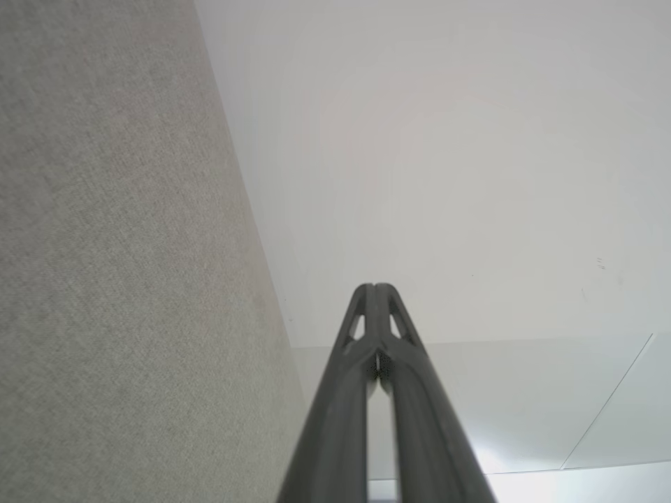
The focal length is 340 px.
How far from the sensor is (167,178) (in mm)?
227

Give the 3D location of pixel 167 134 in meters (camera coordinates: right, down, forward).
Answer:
(-0.107, -0.075, 0.228)

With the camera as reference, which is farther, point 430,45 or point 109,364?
point 430,45

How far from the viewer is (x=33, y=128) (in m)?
0.147

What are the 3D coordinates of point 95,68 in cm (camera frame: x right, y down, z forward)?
(-12.0, -9.1, 17.7)

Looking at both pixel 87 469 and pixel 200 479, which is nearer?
pixel 87 469

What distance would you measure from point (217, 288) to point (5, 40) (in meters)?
0.187

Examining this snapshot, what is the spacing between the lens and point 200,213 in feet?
0.861

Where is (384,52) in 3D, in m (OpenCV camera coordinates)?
(0.061, -0.256, 0.424)

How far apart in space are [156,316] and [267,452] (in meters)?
0.239

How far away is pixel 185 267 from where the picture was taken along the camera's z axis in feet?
0.788

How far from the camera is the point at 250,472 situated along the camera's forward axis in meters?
0.329

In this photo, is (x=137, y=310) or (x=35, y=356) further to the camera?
(x=137, y=310)

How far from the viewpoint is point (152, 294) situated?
0.210 meters

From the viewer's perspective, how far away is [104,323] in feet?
0.580

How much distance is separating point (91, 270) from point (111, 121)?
0.077 meters

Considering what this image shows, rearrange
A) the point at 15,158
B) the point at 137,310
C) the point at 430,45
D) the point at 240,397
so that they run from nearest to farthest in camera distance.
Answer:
the point at 15,158 → the point at 137,310 → the point at 240,397 → the point at 430,45

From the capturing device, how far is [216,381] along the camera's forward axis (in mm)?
273

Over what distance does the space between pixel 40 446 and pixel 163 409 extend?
72mm

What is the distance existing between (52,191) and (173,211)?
0.078 meters

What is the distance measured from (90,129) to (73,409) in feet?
0.423

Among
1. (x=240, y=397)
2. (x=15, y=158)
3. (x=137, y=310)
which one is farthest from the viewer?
(x=240, y=397)

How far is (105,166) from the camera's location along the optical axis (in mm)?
181
